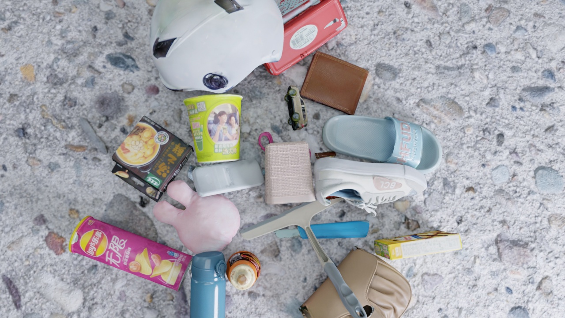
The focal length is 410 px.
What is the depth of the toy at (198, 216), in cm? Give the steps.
Opposite edges: (166, 189), (235, 235)
Physical size: about 15.7 cm
Size in pixels = sqrt((235 - 166)^2 + (235 - 189)^2) = 83 px
Depth = focal length * physical size / size in pixels = 410 * 15.7 / 83 = 77.6 cm
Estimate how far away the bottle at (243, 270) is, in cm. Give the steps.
Opposite edges: (243, 250), (243, 290)
Physical size: about 7.0 cm
Size in pixels = 290 - 250 = 40 px
Depth = focal length * physical size / size in pixels = 410 * 7.0 / 40 = 71.8 cm
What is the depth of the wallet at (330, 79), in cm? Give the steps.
Opposite edges: (306, 73), (361, 94)
Physical size: about 12.1 cm
Size in pixels = sqrt((361 - 306)^2 + (94 - 73)^2) = 59 px
Depth = focal length * physical size / size in pixels = 410 * 12.1 / 59 = 84.1 cm
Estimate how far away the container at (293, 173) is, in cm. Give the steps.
Opposite edges: (289, 141), (289, 203)
Physical size: about 11.7 cm
Size in pixels = 203 - 141 = 62 px
Depth = focal length * physical size / size in pixels = 410 * 11.7 / 62 = 77.4 cm
